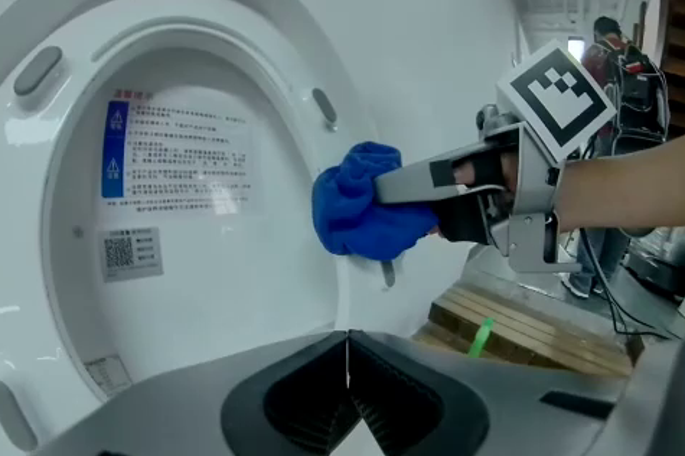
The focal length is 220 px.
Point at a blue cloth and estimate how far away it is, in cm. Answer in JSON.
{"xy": [354, 225], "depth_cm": 18.5}
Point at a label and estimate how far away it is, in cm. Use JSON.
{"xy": [170, 156], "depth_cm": 15.4}
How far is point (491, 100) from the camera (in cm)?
99.8
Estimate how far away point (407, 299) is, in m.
0.78
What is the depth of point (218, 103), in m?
0.18
